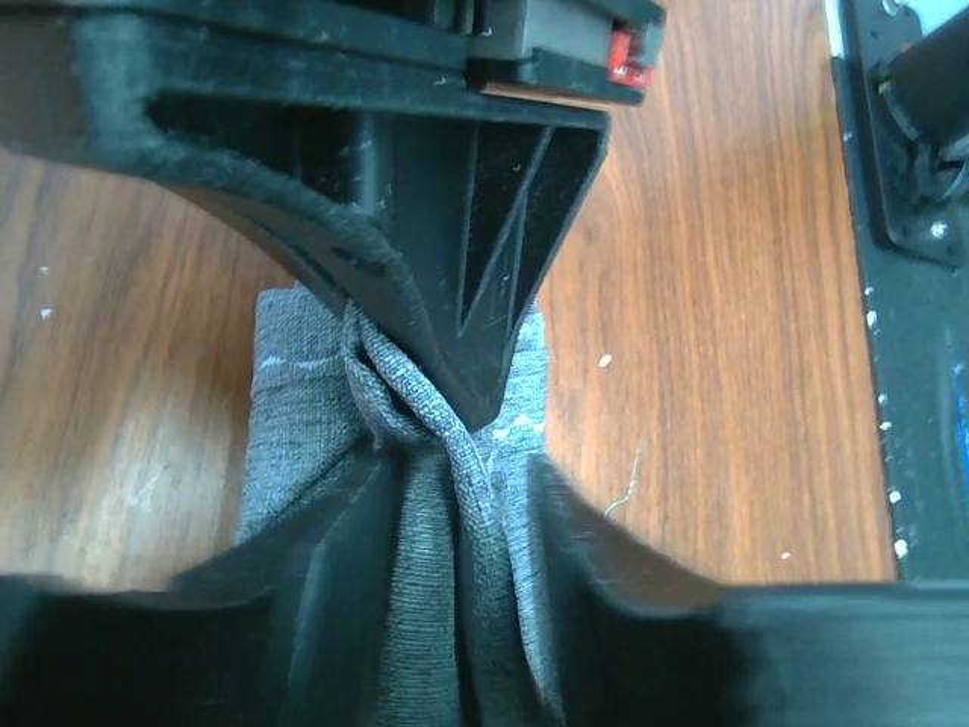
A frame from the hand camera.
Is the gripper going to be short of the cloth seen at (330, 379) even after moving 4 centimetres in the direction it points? no
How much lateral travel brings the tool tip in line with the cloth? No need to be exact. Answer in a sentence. The sideways correction needed to align the end effector with the cloth is 3 centimetres left.
